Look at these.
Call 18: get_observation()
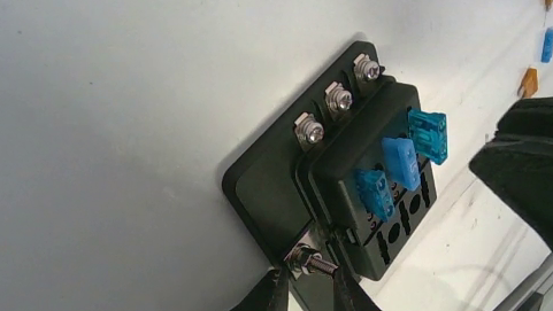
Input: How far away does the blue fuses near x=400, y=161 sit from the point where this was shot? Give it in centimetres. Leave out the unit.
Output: 14.2
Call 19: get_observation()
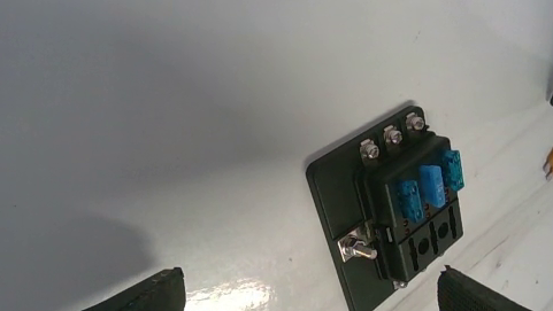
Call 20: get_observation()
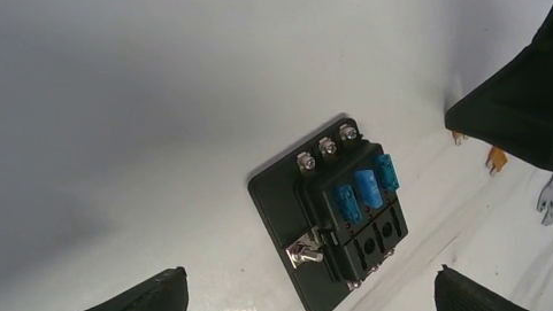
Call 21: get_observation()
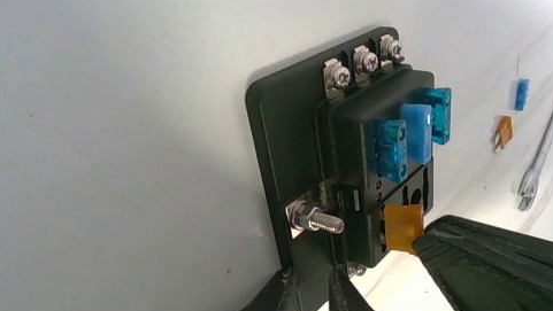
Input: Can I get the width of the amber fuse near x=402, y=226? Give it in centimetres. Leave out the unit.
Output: 1.2
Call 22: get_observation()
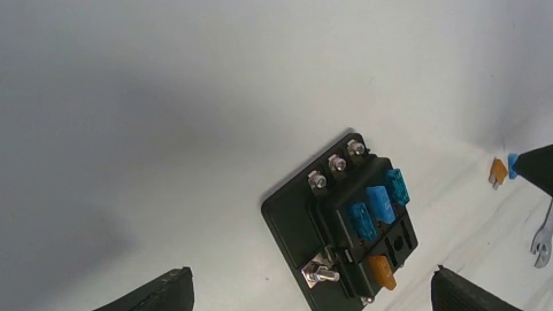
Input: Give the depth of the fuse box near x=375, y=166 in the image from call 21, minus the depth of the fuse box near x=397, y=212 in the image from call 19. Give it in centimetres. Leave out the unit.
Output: -7.0
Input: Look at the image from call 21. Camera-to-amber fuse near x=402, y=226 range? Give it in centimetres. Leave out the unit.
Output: 14.2
